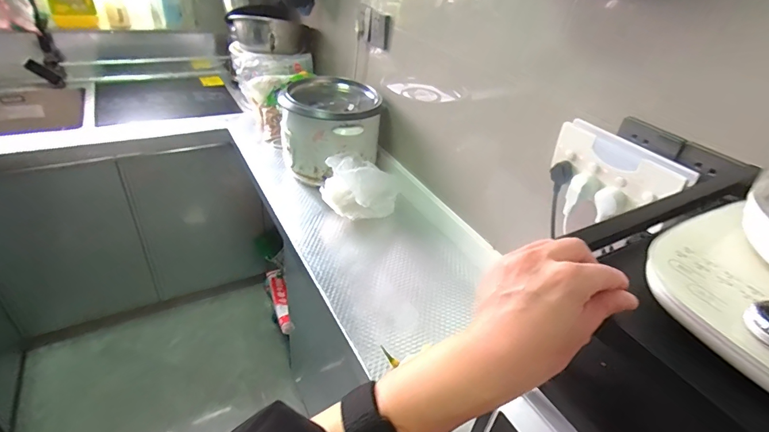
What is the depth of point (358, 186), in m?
0.932
